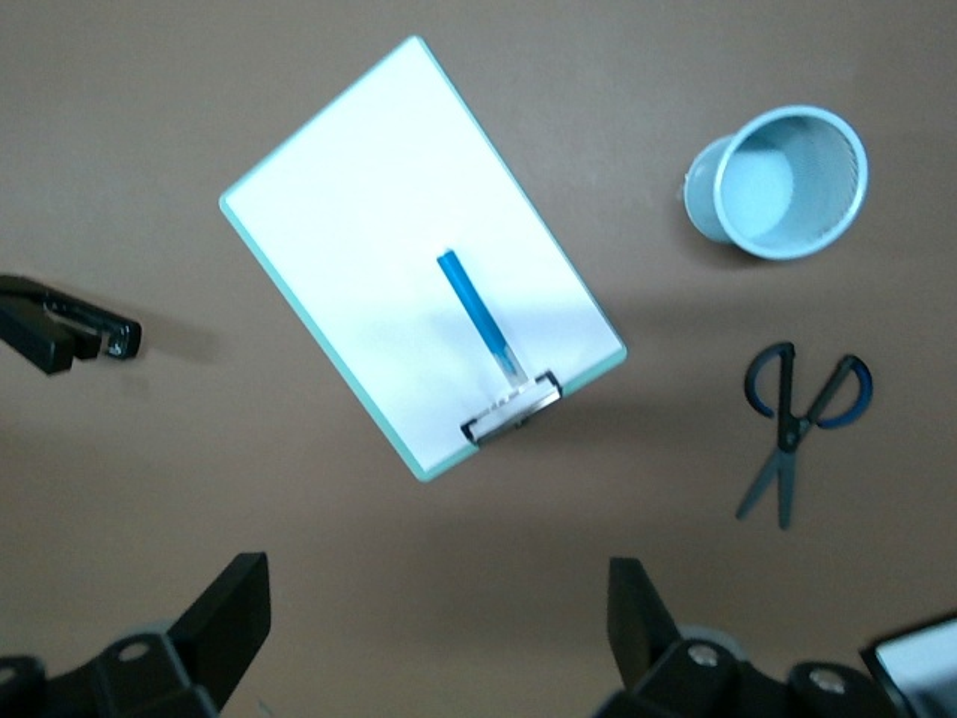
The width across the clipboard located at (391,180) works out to 22.0 cm.
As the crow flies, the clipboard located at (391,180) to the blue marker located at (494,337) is 15.5 cm.
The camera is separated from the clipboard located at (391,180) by 47.8 cm.
